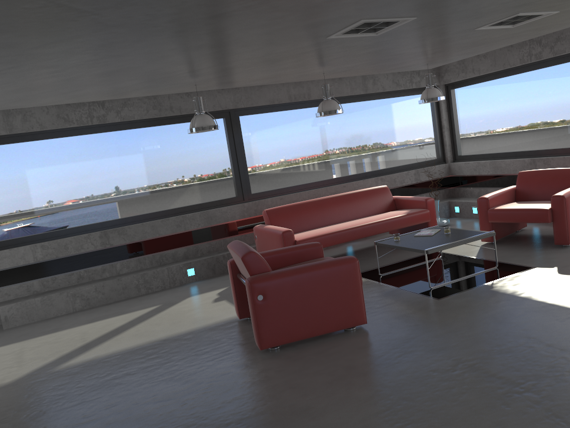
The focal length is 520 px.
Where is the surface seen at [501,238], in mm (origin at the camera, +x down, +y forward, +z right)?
(352, 7433, 3084)

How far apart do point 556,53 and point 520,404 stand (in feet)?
20.6

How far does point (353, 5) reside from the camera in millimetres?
3680

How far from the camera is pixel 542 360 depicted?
3648mm

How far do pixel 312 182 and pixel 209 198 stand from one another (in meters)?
1.83

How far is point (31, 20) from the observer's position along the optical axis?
115 inches

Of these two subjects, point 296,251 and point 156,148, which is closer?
point 296,251

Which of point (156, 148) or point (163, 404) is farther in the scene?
point (156, 148)

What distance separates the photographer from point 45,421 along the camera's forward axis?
3881 millimetres

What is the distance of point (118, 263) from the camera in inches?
297

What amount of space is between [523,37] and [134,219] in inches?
229

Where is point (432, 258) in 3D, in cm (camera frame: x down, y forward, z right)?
(59, 692, 195)

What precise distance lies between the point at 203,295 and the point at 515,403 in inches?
173

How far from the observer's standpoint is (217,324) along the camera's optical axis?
5.55m

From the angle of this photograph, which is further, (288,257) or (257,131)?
(257,131)

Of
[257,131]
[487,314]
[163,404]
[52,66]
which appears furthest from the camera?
[257,131]

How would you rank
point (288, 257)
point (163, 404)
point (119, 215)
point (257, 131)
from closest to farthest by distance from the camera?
point (163, 404)
point (288, 257)
point (119, 215)
point (257, 131)

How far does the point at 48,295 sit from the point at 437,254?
5213 millimetres

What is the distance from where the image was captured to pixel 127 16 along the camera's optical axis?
3.11m

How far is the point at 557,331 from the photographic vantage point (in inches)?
161

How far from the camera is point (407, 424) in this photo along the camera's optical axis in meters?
3.11

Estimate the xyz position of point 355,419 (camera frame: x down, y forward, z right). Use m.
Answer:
(1.28, 3.26, 0.44)

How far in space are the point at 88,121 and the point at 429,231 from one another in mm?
4845
